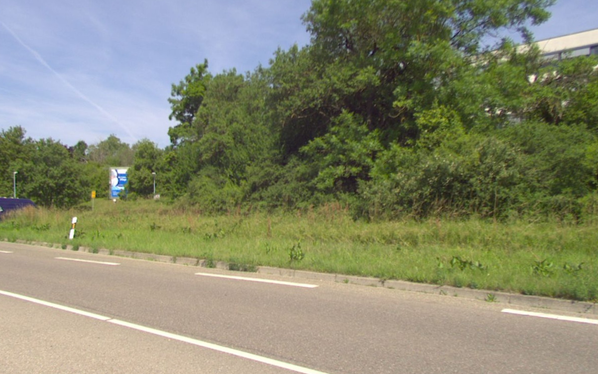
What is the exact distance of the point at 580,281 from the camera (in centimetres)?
737

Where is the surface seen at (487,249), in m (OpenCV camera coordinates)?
(3.87, 1.28, 11.07)

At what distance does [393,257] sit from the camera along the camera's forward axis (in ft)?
36.9

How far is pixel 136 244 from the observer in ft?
54.3

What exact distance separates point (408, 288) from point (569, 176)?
9.16 meters

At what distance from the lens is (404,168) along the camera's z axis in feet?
67.2

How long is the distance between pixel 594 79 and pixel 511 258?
620 inches

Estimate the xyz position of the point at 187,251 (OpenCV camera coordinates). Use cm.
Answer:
(-320, 180, 1399)

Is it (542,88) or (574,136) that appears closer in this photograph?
(574,136)

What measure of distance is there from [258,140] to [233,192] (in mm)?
5061

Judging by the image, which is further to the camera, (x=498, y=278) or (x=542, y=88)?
(x=542, y=88)

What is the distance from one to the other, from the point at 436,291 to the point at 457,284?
1.14 feet

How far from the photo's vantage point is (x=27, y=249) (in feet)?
57.8

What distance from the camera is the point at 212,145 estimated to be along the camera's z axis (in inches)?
1197

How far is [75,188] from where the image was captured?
66767mm

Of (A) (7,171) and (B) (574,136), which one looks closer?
(B) (574,136)

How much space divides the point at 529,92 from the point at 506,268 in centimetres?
1367

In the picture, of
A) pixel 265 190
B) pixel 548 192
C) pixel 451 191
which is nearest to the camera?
pixel 548 192

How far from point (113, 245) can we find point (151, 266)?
3.95 m

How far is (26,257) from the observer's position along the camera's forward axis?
1464 centimetres

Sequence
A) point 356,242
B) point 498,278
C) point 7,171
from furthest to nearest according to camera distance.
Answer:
point 7,171
point 356,242
point 498,278

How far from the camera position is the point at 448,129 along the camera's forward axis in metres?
19.6

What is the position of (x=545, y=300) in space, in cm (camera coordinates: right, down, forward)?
(335, 154, 744)
